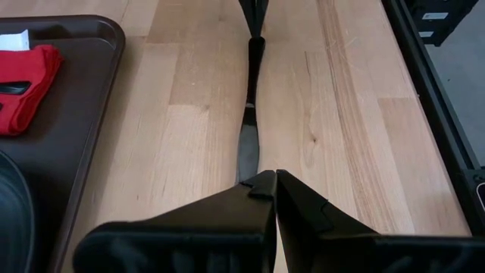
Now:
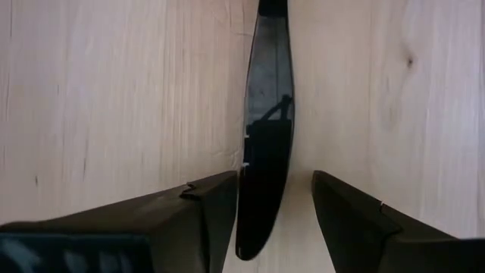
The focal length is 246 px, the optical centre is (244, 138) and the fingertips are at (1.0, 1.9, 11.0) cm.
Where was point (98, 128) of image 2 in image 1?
[172, 172]
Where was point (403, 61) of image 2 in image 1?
[311, 140]
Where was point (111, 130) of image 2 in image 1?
[179, 172]
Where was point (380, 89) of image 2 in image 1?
[303, 152]
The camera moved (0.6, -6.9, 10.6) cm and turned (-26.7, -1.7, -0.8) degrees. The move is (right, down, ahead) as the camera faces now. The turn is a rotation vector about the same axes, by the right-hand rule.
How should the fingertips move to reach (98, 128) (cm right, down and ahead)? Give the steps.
Same point in image 1: (172, 172)
Lens distortion: small
Without the rotation = (172, 172) rotated by (26.7, 1.7, 0.8) degrees = (177, 53)
Disparity in x = 177 - 98 = 79 px
Pixels from centre = 177 - 244 = -67 px
Depth = (focal length · move right - pixels from centre · move ahead) / disparity = (246 · 0.6 - (-67) · 10.6) / 79 = (147.6 - (-710.2)) / 79 = 857.8 / 79 = 10.9 cm
Right of the camera = (x - centre x) · depth / focal length = (98 - 244) · 10.9 / 246 = -6.5 cm
Down from the camera = (y - centre y) · depth / focal length = (128 - 138) · 10.9 / 246 = -0.4 cm
Offset = (right, down, depth) - fingertips = (-6.5, -0.4, 10.9) - (1.0, 1.9, 11.0) = (-7.5, -2.3, -0.1) cm
Between the fingers? no
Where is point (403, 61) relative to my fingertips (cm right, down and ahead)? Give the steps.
Same point in image 1: (311, 140)
Lens distortion: small
Without the rotation = (311, 140) rotated by (26.7, 1.7, 0.8) degrees = (328, 17)
Disparity in x = 328 - 403 = -75 px
Pixels from centre = 328 - 244 = 84 px
Depth = (focal length · move right - pixels from centre · move ahead) / disparity = (246 · 0.6 - 84 · 10.6) / (-75) = (147.6 - 890.4) / (-75) = -742.8 / (-75) = 9.9 cm
Right of the camera ≈ 6.5 cm
Down from the camera ≈ -3.2 cm
Offset = (right, down, depth) - fingertips = (6.5, -3.2, 9.9) - (1.0, 1.9, 11.0) = (5.5, -5.1, -1.1) cm
Between the fingers? no
